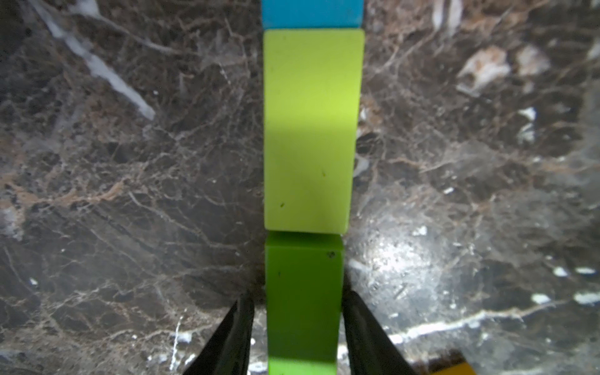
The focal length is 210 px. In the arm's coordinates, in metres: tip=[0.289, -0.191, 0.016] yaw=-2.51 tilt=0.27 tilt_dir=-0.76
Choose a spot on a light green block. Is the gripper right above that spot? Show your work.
Light green block: at (313, 60)
Where the gripper would land: (295, 300)
Offset right in the picture ≈ 0.006 m
Offset up in the picture ≈ 0.088 m
Picture right, in the arm's axes = (cos(yaw), sin(yaw)) = (cos(-2.51), sin(-2.51)) = (-0.807, -0.590)
Picture up, in the arm's axes = (-sin(yaw), cos(yaw)) = (0.590, -0.807)
Move = offset right × picture right + offset up × picture up = 0.006 × (-0.807, -0.590) + 0.088 × (0.590, -0.807) = (0.047, -0.075) m
Target = tip + move = (0.289, -0.191) + (0.047, -0.075) = (0.336, -0.266) m
Length of the move = √(0.047² + (-0.075)²) = 0.089 m
Lined up (within 0.02 m)? 0.089 ≥ 0.02, so no
